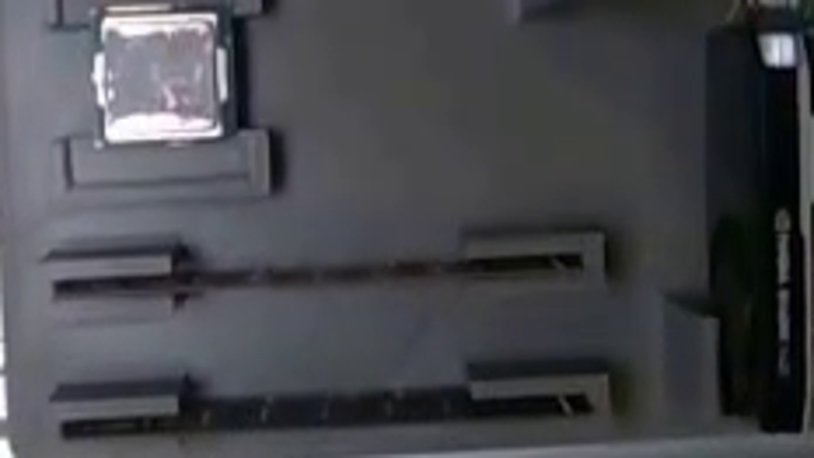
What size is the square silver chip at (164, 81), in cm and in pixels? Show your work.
Physical size ≈ 3.4 cm
Endpoints: (164, 12), (164, 145)
Size in the image = 145 − 12 = 133 px
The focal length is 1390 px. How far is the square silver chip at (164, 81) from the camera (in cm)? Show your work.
Depth = focal length × physical size / size in the image = 1390 × 3.4 / 133 = 35.5 cm
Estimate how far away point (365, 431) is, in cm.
37.1
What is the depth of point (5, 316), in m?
0.370
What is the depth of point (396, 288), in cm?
37.1
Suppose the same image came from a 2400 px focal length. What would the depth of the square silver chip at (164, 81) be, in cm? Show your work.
Depth = focal length × physical size / size in the image = 2400 × 3.4 / 133 = 61.4 cm
